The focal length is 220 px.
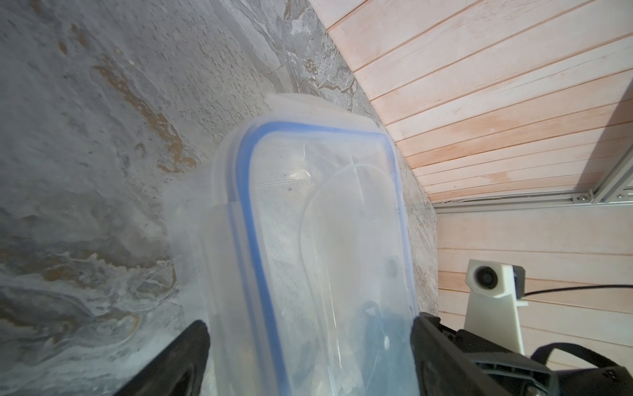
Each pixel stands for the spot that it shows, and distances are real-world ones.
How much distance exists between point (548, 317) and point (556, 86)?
0.555m

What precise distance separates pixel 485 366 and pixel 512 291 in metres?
0.075

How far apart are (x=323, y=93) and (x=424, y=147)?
0.371m

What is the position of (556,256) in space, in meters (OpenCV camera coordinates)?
(0.674, 0.137, 0.605)

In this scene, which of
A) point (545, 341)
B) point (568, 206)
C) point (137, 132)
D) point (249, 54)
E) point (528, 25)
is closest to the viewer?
point (137, 132)

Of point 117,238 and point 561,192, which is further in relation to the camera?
point 561,192

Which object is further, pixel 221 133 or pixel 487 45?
pixel 487 45

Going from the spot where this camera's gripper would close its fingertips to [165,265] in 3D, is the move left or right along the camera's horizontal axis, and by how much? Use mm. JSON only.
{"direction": "left", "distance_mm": 80}

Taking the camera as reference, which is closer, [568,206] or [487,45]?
[487,45]

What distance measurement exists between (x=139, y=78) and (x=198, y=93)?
0.032 metres

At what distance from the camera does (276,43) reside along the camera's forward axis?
0.205 m

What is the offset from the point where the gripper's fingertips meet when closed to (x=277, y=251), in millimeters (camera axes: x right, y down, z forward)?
(-28, -12, 91)

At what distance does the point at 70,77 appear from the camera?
3.92 inches

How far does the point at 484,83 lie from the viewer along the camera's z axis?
1.190ft

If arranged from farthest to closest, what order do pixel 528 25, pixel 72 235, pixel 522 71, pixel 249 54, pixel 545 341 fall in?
pixel 545 341, pixel 522 71, pixel 528 25, pixel 249 54, pixel 72 235

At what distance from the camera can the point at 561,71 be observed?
1.090 feet

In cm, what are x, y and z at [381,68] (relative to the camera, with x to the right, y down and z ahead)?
(11.3, -20.2, 35.5)

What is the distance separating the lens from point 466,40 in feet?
1.004

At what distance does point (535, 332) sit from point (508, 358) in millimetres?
640

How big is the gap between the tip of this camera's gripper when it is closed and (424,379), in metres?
0.047

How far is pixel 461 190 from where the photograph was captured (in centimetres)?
70.2

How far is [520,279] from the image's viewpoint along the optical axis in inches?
8.46

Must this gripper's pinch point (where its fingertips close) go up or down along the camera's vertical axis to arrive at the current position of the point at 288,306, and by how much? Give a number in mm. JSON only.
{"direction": "down", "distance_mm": 33}

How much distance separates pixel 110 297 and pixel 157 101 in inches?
3.86

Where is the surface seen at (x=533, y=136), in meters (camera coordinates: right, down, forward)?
(0.459, -0.128, 0.456)

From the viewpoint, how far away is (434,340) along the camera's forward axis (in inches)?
3.15

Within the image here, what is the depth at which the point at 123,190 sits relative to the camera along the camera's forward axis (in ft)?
0.364
